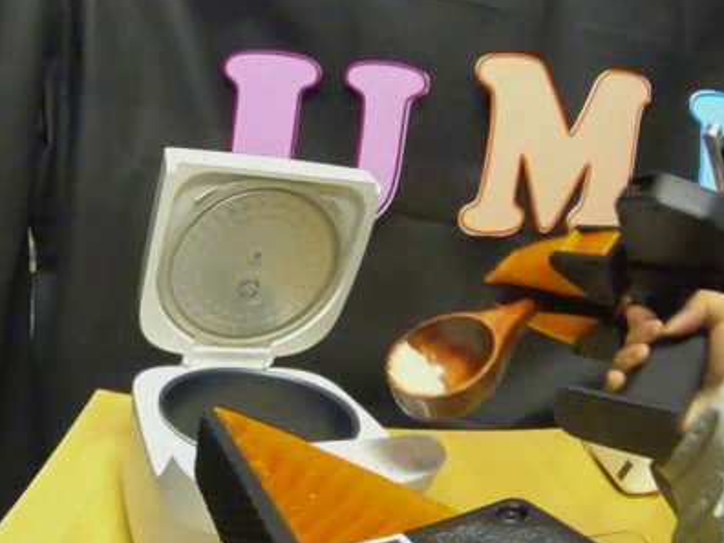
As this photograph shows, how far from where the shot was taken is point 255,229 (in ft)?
1.909

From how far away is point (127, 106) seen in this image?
0.834 meters

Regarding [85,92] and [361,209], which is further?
[85,92]

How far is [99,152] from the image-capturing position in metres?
0.831

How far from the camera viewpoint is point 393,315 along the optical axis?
965 mm

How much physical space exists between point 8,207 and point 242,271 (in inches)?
14.92

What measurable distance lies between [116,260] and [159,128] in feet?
0.830

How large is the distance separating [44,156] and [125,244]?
20.9 cm

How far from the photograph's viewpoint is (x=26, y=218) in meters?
0.744

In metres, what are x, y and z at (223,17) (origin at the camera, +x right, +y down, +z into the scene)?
(-0.195, -0.456, 0.835)

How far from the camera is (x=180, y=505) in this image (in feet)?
1.323

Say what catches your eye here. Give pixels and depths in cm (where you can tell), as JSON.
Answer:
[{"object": "open rice cooker", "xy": [249, 410]}, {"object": "wooden spoon", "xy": [456, 359], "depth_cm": 47.1}]

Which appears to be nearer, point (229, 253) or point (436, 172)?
point (229, 253)

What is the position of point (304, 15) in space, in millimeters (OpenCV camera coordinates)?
(-64, -449, 850)

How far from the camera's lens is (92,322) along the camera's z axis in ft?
2.917

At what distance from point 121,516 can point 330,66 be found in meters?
0.754

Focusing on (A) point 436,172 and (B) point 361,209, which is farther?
(A) point 436,172

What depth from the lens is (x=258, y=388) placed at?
645 millimetres
